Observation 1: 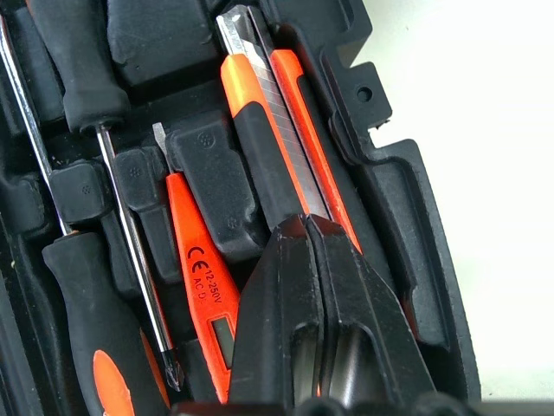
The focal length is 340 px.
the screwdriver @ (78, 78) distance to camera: 109mm.
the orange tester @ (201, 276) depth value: 109mm.
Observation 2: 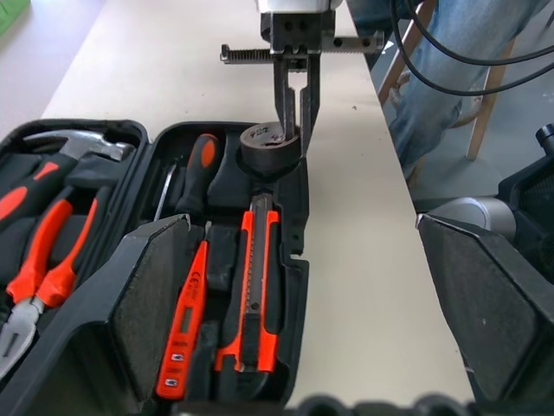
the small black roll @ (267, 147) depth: 272mm.
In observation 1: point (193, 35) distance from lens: 113mm.
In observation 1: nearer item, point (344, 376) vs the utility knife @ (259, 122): Point (344, 376).
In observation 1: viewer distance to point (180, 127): 110mm.
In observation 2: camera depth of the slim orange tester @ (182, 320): 217mm.
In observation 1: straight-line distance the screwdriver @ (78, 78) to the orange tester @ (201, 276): 75mm.
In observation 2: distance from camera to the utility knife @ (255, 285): 231mm.
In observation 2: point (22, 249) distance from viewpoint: 241mm.
